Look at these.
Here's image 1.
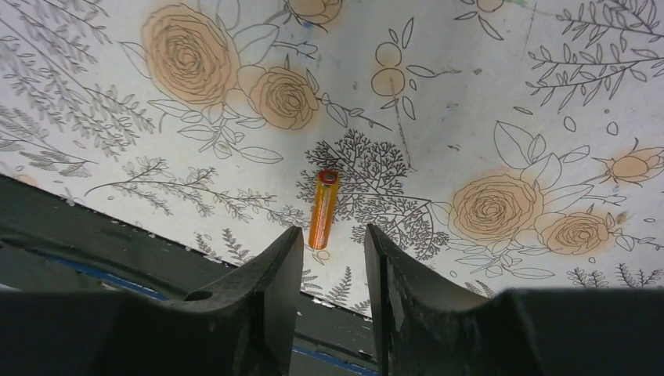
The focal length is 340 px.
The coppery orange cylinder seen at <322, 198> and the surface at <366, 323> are 10.8 cm apart.
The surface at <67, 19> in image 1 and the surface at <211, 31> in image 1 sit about 6.0 cm from each other.
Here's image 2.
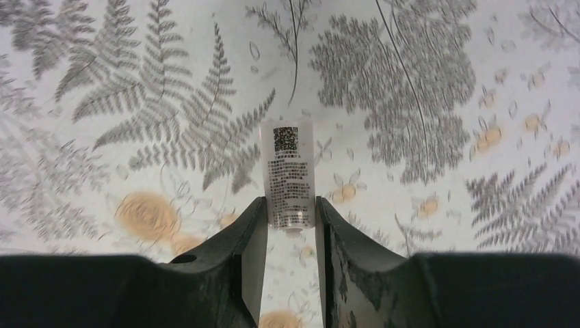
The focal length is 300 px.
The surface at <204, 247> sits 8.6 cm from the camera.
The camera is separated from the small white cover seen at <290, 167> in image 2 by 13.6 cm.
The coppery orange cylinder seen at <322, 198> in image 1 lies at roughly 15.8 cm from the camera.
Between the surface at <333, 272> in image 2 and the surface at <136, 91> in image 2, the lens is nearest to the surface at <333, 272> in image 2.
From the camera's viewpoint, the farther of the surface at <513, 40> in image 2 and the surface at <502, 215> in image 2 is the surface at <502, 215> in image 2.
